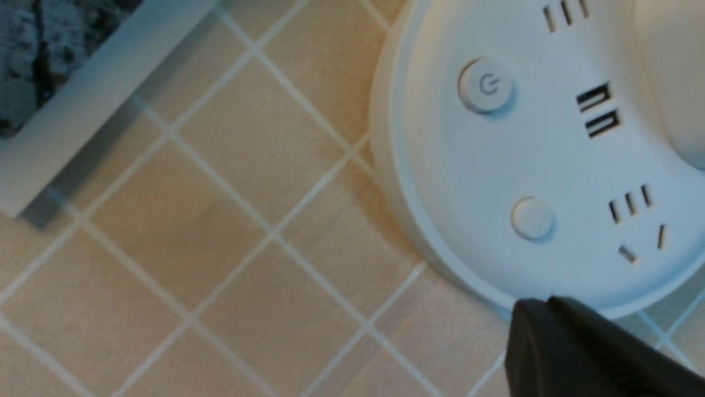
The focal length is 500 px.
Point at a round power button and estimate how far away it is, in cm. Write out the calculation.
Position in the image: (486, 89)
Edges: (465, 106), (505, 67)
Apparent span = √((505 - 465)² + (106 - 67)²) = 56 px
Actual span ≈ 1.7 cm
Depth = focal length · actual span / apparent span = 500 · 1.7 / 56 = 15.2 cm
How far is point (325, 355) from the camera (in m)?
0.18
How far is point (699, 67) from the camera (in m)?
0.14
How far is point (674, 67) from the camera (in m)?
0.15
